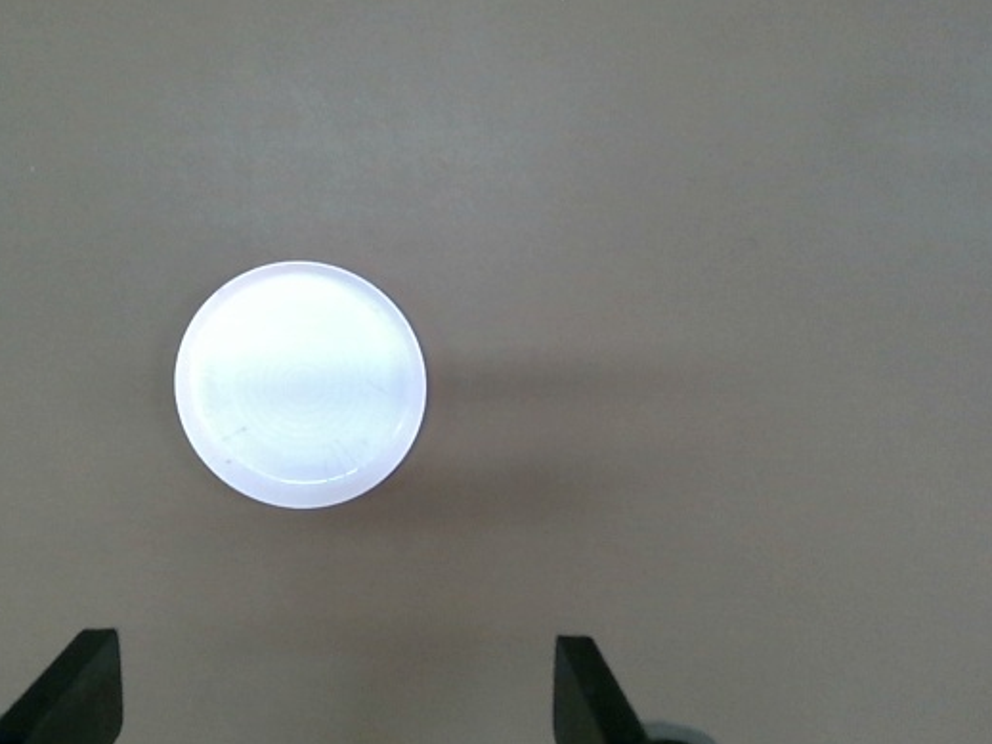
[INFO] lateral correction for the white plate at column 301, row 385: left
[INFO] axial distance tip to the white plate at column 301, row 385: 15.8 in
